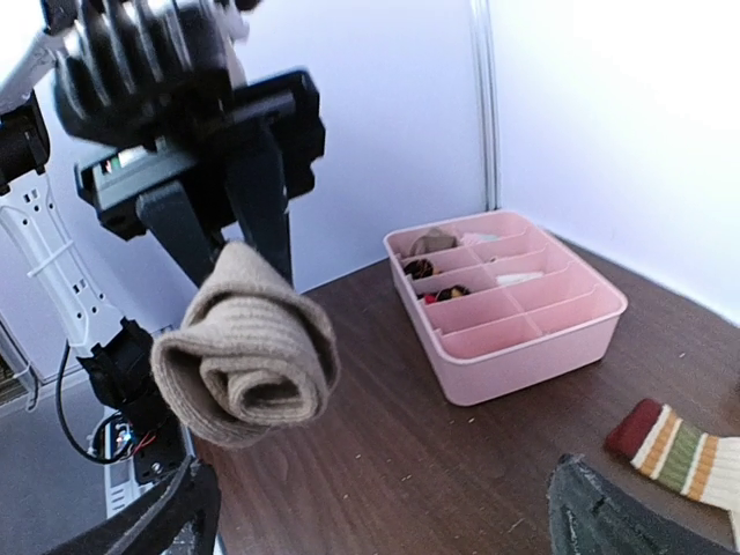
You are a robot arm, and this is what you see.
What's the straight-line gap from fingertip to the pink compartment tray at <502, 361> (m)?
It's 0.307 metres.
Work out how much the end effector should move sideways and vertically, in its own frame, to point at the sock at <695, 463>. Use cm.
Shift 32.2 centimetres right and 19.7 centimetres down.
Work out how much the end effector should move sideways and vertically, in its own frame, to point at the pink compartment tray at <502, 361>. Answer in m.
Shift 0.124 metres right and 0.141 metres down.
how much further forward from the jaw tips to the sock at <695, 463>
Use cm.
11.2 centimetres.
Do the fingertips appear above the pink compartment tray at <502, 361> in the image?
No.
